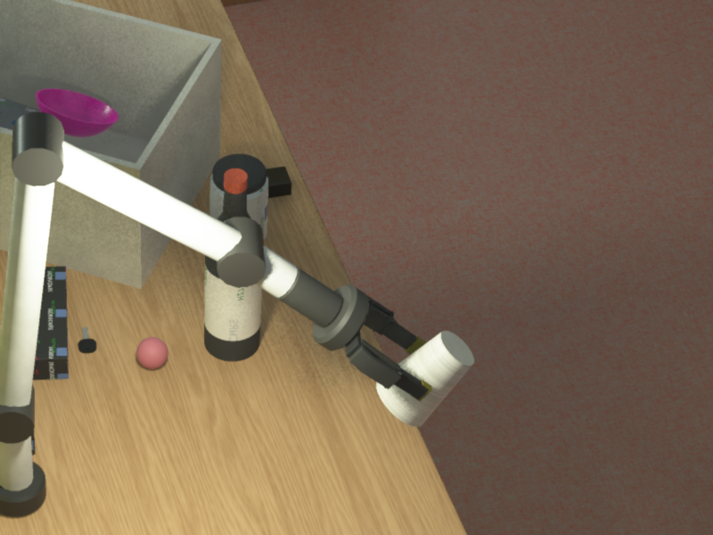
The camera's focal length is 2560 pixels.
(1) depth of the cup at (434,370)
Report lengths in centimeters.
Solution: Roughly 314 centimeters
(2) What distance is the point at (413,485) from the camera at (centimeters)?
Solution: Roughly 332 centimeters
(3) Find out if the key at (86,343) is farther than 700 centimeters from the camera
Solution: No
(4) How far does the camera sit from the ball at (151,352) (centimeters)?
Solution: Roughly 342 centimeters
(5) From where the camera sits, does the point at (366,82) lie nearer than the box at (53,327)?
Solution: No
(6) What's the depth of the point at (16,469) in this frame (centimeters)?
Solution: Roughly 320 centimeters
